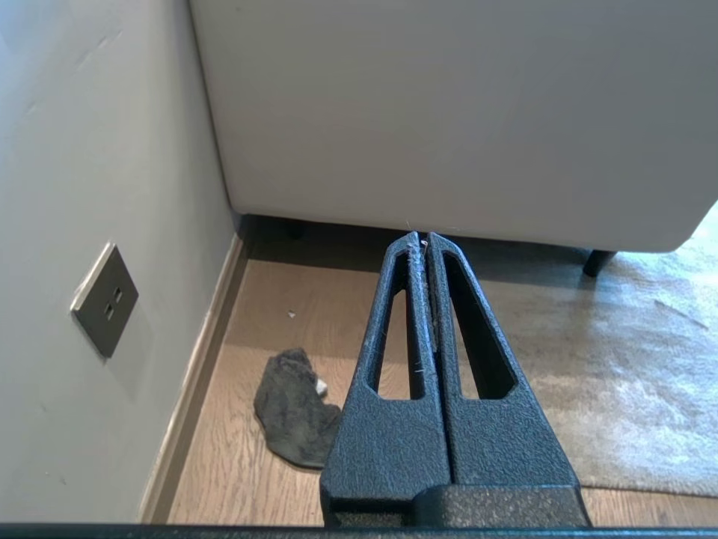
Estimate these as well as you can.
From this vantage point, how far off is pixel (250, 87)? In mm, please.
Roughly 703mm.
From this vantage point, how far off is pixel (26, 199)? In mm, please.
Roughly 370mm.
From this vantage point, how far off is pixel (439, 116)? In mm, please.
Roughly 712mm.
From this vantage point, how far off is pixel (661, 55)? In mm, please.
Roughly 618mm.
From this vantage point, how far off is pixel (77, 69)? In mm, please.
Roughly 417mm.
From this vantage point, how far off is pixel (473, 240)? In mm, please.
Roughly 1078mm.
